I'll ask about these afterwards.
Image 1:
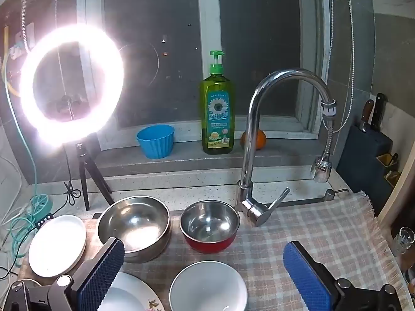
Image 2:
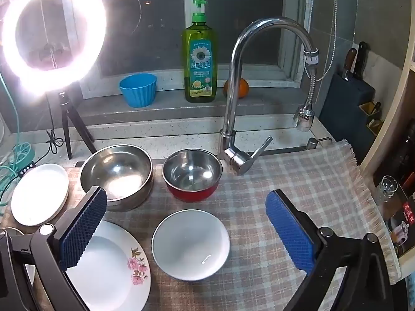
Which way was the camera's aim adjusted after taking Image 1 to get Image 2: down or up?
down
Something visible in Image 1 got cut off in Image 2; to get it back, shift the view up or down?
up
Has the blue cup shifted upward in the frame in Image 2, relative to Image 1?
yes
